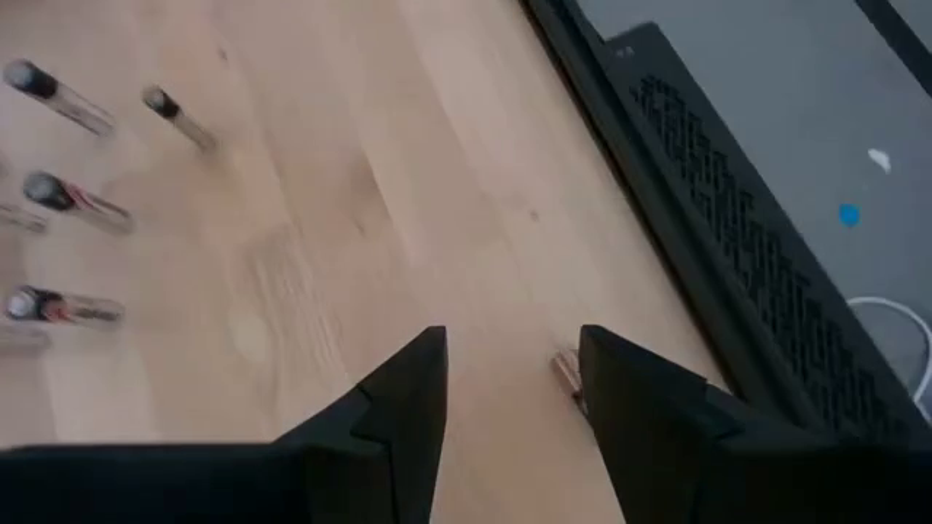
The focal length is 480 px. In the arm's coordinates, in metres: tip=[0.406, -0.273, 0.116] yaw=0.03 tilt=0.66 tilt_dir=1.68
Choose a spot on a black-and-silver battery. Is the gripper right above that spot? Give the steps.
Black-and-silver battery: at (50, 191)
Spot straight below the gripper: (507, 379)
Offset right in the picture ≈ -0.196 m
Offset up in the picture ≈ 0.075 m
Picture right, in the arm's axes = (cos(yaw), sin(yaw)) = (cos(0.03), sin(0.03)) = (1.000, 0.030)
Picture up, in the arm's axes = (-sin(yaw), cos(yaw)) = (-0.030, 1.000)
Move = offset right × picture right + offset up × picture up = -0.196 × (1.000, 0.030) + 0.075 × (-0.030, 1.000) = (-0.198, 0.069) m
Goal = tip + move = (0.406, -0.273) + (-0.198, 0.069) = (0.208, -0.204) m
Distance to move = √((-0.198)² + 0.069²) = 0.210 m
Lined up (within 0.02 m)? 0.210 ≥ 0.02, so no
